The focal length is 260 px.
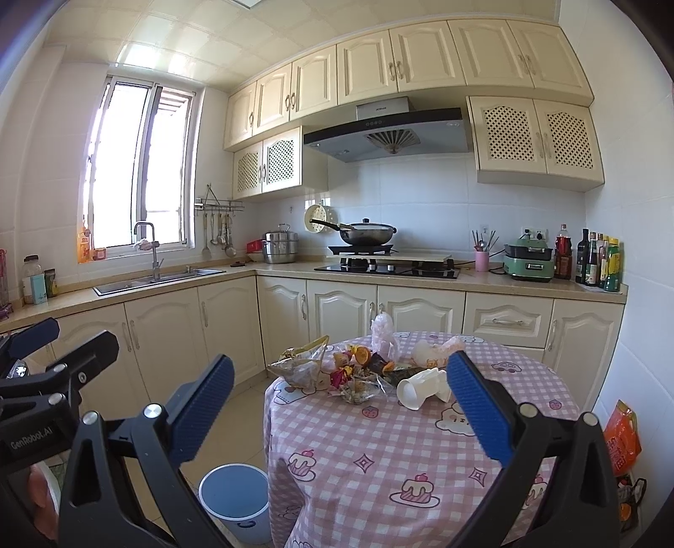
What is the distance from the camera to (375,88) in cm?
114.8

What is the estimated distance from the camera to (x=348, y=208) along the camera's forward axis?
1.84 metres

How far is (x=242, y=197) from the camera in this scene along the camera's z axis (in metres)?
1.95

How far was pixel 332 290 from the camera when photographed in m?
1.32

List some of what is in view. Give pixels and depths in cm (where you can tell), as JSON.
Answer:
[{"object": "trash", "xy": [350, 371], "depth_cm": 44.6}, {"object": "scrunched clear plastic bag", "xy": [383, 331]}, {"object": "white paper cup", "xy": [419, 390], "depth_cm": 35.7}, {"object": "crumpled snack bag", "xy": [301, 365], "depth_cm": 42.6}, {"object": "round table", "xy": [421, 455], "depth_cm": 26.6}]

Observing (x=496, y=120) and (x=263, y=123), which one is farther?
(x=263, y=123)

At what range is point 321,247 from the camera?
6.549 feet

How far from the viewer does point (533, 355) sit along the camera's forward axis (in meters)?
0.86

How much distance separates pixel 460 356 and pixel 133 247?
1911mm

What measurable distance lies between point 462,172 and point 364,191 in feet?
2.28

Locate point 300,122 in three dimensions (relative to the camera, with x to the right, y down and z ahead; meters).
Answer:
(-0.262, -1.076, 1.507)

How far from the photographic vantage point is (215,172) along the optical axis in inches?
71.41

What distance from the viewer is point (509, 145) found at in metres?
0.97

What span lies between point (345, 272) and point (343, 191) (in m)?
0.78

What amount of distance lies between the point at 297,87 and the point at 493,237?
5.292 feet

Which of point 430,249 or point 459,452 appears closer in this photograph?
point 459,452

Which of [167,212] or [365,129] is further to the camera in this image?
[167,212]

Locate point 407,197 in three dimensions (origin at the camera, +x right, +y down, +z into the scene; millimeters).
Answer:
(445, -562, 1614)
